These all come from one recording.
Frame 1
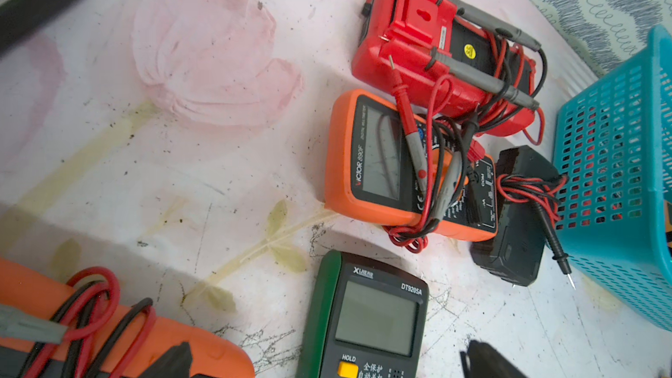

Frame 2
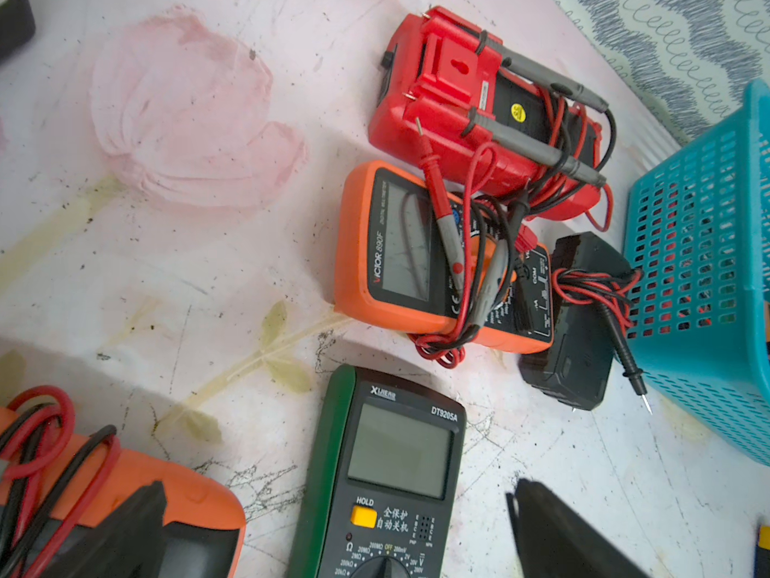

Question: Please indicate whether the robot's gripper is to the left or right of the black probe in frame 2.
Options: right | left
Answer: left

